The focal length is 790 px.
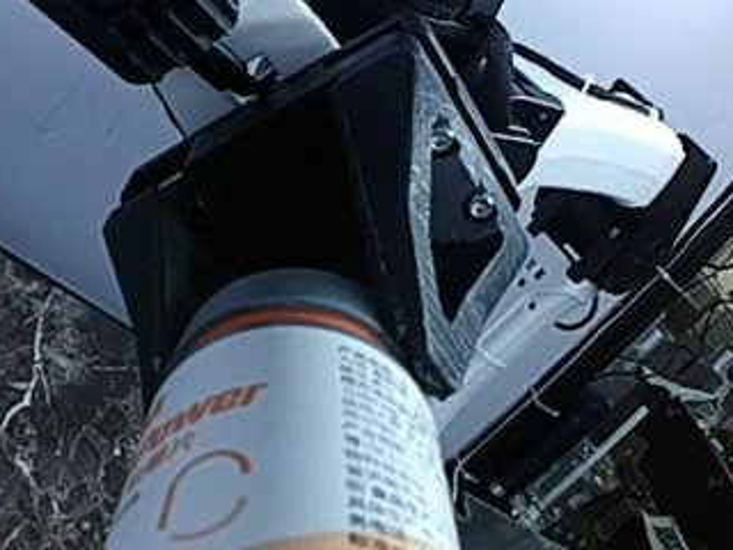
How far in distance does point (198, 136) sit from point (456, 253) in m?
0.078

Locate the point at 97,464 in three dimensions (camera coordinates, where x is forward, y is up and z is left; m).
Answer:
(0.575, -0.149, 0.207)

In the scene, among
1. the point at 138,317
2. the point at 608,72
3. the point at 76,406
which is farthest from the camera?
the point at 608,72

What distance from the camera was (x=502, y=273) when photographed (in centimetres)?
18.6

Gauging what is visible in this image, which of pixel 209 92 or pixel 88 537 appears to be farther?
pixel 88 537

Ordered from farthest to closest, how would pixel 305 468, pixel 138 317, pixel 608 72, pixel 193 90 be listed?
pixel 608 72
pixel 193 90
pixel 138 317
pixel 305 468

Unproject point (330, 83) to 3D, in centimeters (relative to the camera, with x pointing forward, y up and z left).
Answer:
(18.5, 4.6, 0.8)

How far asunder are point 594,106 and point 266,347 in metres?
0.332

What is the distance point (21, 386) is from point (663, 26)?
664 millimetres

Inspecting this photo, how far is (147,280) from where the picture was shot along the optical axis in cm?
18.2

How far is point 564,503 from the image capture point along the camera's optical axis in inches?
39.70

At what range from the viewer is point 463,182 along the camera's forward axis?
18.9 centimetres

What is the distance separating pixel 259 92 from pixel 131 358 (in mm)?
546

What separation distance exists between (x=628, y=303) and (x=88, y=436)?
0.576 metres

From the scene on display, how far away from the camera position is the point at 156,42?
0.575 ft

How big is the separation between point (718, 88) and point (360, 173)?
70.2 centimetres

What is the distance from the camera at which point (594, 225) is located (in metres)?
0.538

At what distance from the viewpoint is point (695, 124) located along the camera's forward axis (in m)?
0.758

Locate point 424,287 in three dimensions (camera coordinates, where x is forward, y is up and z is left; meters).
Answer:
(0.146, -0.002, -0.011)

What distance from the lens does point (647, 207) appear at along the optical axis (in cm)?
50.0

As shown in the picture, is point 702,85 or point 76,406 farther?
point 702,85

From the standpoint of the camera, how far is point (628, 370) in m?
0.876

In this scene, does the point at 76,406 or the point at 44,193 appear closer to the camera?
the point at 76,406
